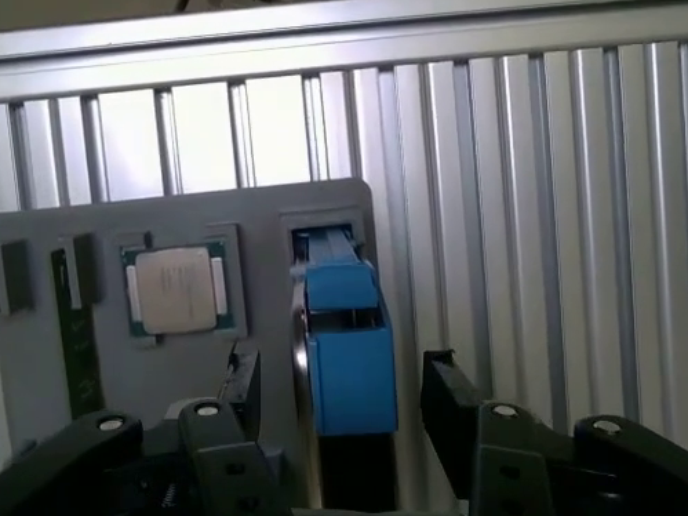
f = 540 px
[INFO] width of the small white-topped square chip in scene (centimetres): 4
